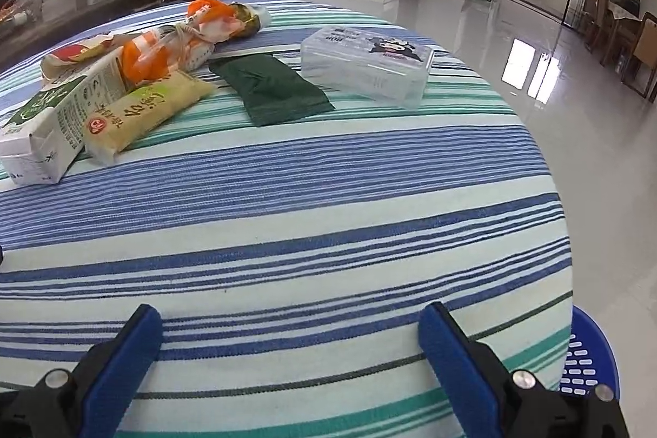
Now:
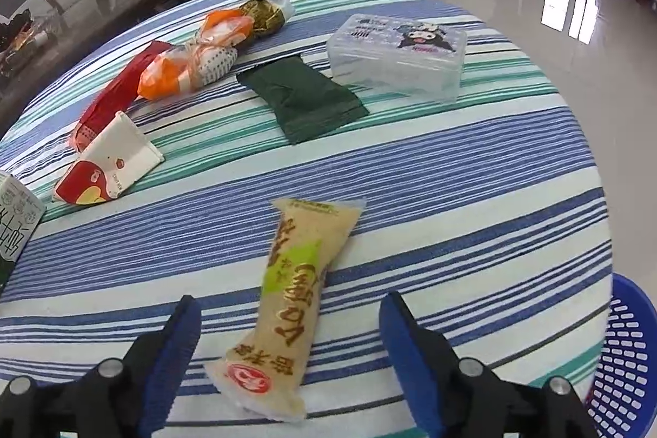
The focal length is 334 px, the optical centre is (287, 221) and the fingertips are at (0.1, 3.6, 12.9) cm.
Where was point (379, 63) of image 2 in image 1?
[350, 65]
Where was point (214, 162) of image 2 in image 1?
[176, 135]
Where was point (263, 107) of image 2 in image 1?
[231, 95]
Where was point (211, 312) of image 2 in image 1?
[163, 273]
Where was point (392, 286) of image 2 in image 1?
[355, 257]
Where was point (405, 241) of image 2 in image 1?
[366, 218]
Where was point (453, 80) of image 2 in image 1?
[417, 91]
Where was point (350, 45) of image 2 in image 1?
[324, 46]
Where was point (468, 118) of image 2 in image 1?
[429, 123]
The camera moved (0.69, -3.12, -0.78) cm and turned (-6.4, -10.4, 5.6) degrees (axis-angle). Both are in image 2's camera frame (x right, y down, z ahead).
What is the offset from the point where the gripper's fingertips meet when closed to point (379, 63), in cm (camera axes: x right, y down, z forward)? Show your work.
Match in image 1: (350, 65)
Lens distortion: significant, but it mostly cancels in the depth
Corrected for the turn = (350, 65) rotated by (6.4, 10.4, -5.6) degrees = (402, -2)
Disparity in y = -2 − 63 = -65 px
Pixels from centre = -2 − 221 = -223 px
Depth = (focal length × move down − pixels from centre × move ahead) ÷ disparity = (334 × (-3.12) − (-223) × (-0.78)) ÷ (-65) = (-1042.08 − 173.94) ÷ (-65) = -1216.02 ÷ (-65) = 18.7 cm
Right of the camera ≈ 5.8 cm
Down from the camera ≈ -10.0 cm
Offset = (right, down, depth) − fingertips = (5.8, -10.0, 18.7) − (0.1, 3.6, 12.9) = (5.7, -13.6, 5.8) cm
Would the fingertips close on that exact spot? no
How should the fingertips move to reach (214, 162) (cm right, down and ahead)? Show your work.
Match in image 1: (176, 135)
Lens distortion: small
Corrected for the turn = (176, 135) rotated by (6.4, 10.4, -5.6) degrees = (228, 107)
Disparity in y = 107 − 162 = -55 px
Pixels from centre = 107 − 221 = -114 px
Depth = (focal length × move down − pixels from centre × move ahead) ÷ disparity = (334 × (-3.12) − (-114) × (-0.78)) ÷ (-55) = (-1042.08 − 88.92) ÷ (-55) = -1131 ÷ (-55) = 20.6 cm
Right of the camera = (x − centre x) × depth ÷ focal length = (214 − 287) × 20.6 ÷ 334 = -4.5 cm
Down from the camera = (y − centre y) × depth ÷ focal length = (162 − 221) × 20.6 ÷ 334 = -3.6 cm
Offset = (right, down, depth) − fingertips = (-4.5, -3.6, 20.6) − (0.1, 3.6, 12.9) = (-4.6, -7.2, 7.7) cm
Would the fingertips close on that exact spot? no
